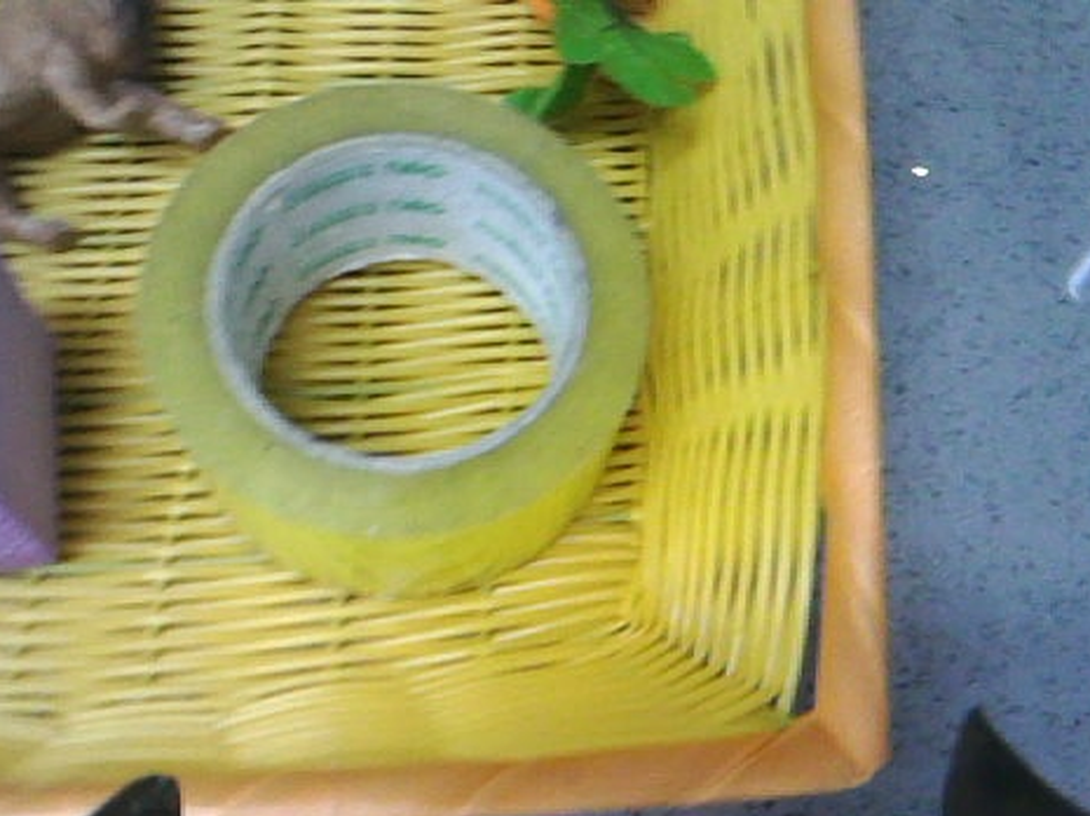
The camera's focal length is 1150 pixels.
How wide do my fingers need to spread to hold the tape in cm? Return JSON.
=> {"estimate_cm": 11.3}
